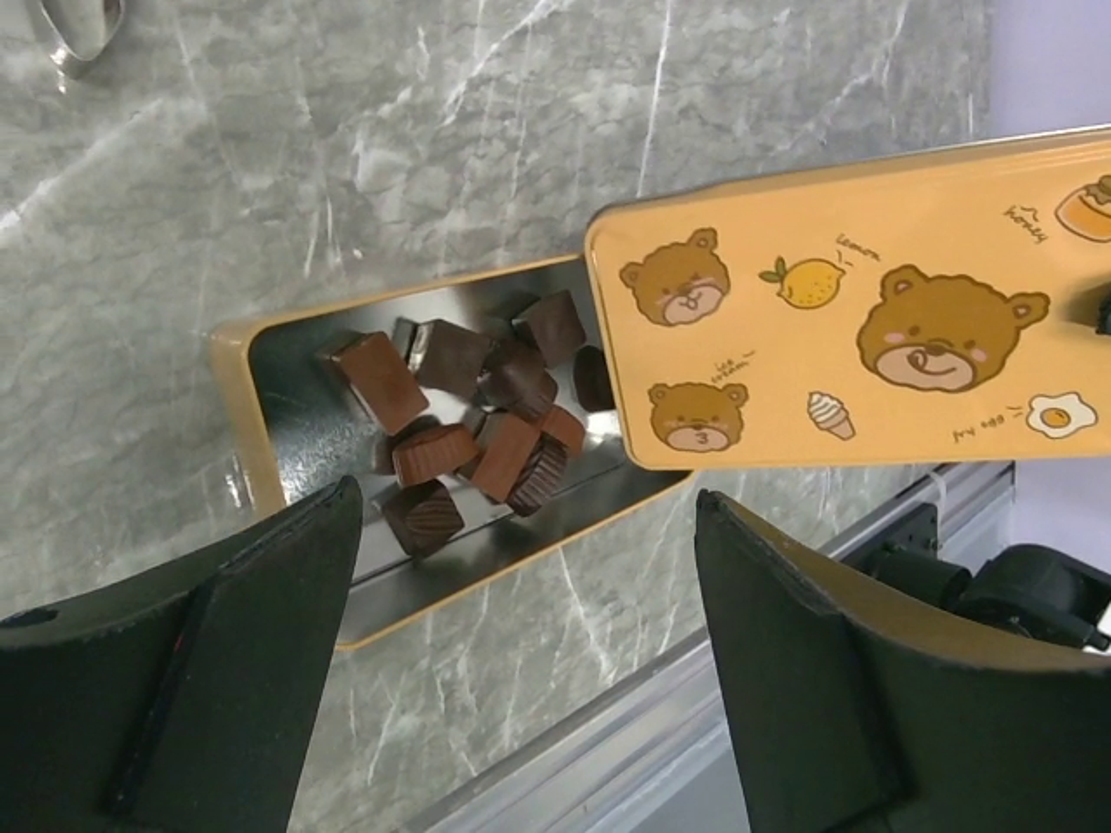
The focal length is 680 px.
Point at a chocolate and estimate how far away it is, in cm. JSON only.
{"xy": [372, 365], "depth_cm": 25.3}
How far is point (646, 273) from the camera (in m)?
0.253
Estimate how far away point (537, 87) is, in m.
0.305
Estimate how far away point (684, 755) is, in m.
0.432
